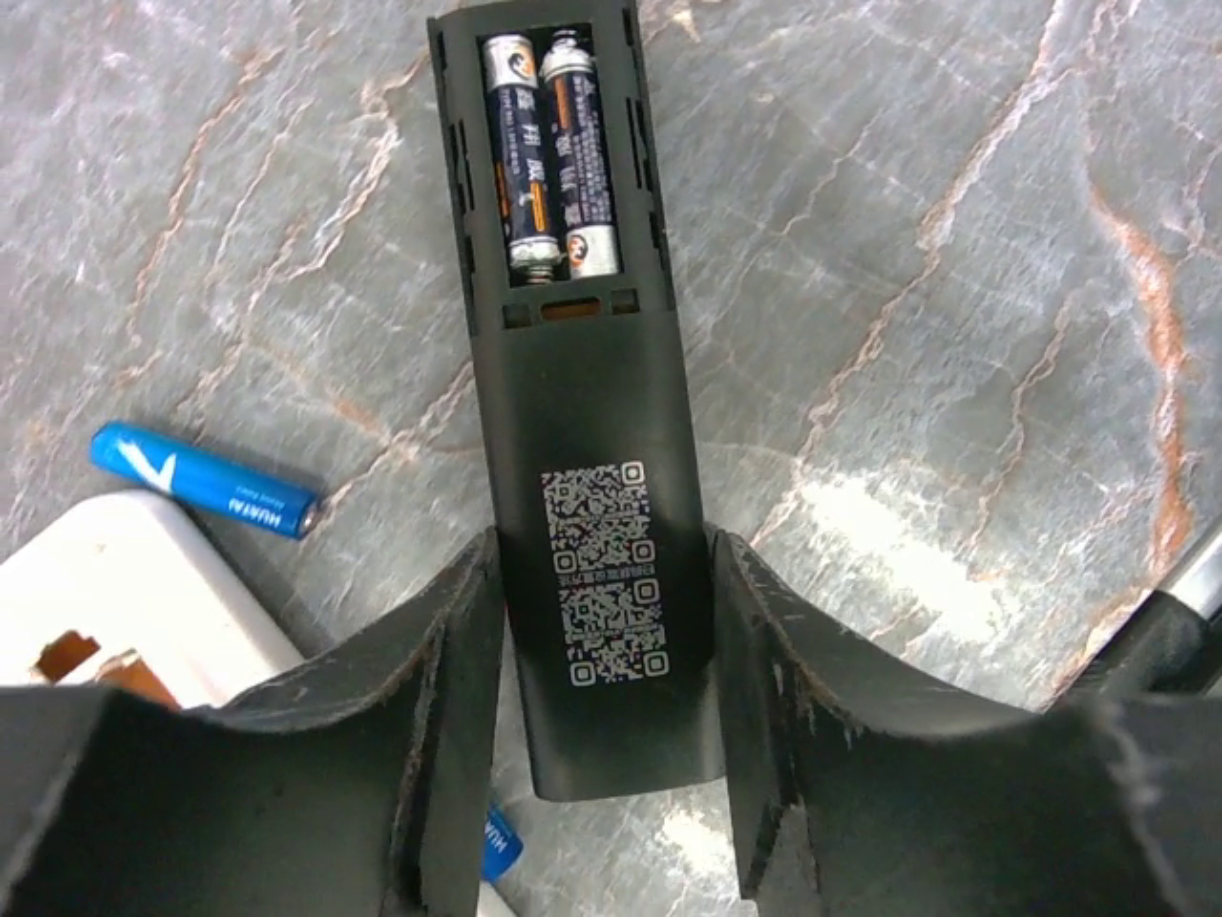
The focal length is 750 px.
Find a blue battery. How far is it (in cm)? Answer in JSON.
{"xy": [226, 488], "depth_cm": 14.3}
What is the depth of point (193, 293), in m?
0.151
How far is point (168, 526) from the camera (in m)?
0.142
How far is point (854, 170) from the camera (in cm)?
15.1
